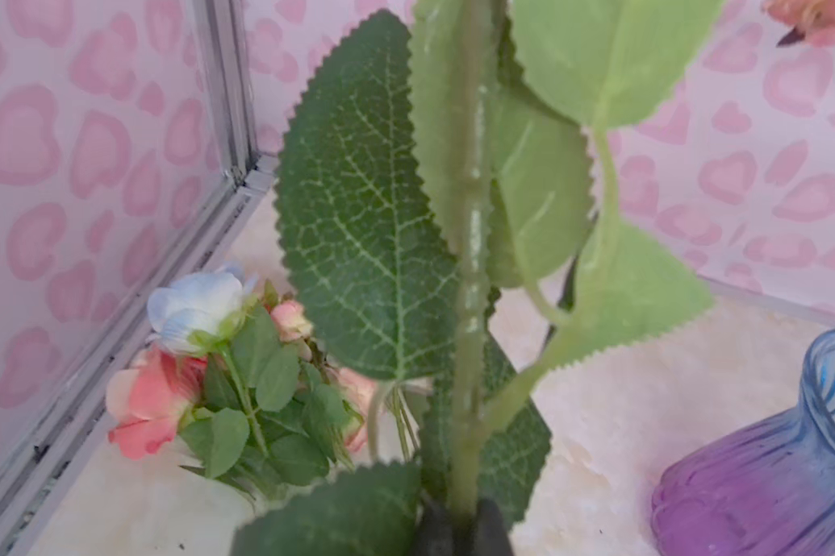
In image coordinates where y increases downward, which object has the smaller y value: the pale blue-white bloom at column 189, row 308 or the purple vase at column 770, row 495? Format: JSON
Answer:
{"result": "the pale blue-white bloom"}
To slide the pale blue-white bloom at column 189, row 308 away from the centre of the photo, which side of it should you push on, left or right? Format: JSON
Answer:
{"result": "right"}
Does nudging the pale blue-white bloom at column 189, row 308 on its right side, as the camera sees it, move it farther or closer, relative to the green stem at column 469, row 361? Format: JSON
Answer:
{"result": "farther"}
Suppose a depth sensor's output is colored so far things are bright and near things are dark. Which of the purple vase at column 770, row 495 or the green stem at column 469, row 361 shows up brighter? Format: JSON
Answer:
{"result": "the purple vase"}
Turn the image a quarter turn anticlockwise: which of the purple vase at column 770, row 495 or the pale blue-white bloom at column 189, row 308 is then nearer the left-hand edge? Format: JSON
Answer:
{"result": "the pale blue-white bloom"}
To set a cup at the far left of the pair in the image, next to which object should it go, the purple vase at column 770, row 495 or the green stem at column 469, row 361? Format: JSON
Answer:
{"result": "the green stem"}
